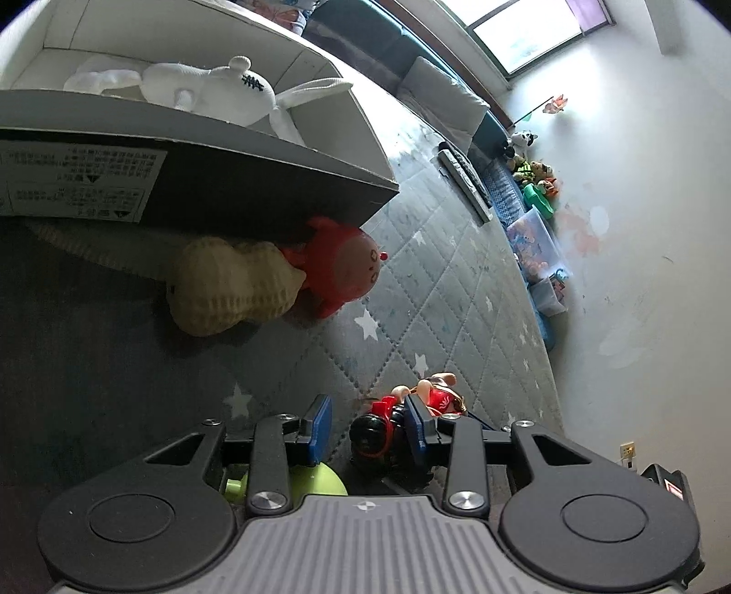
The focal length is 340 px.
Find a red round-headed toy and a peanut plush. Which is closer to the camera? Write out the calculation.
Red round-headed toy: at (342, 269), depth ≈ 19.2 cm
Peanut plush: at (228, 283), depth ≈ 13.7 cm
Compare the depths: 13.7 < 19.2
Answer: peanut plush
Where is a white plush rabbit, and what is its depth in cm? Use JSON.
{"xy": [214, 87], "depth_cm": 16.8}
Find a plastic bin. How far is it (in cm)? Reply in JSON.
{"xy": [534, 237], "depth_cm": 176.4}
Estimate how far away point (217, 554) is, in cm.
4.4
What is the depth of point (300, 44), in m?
0.23
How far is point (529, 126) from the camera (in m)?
2.13
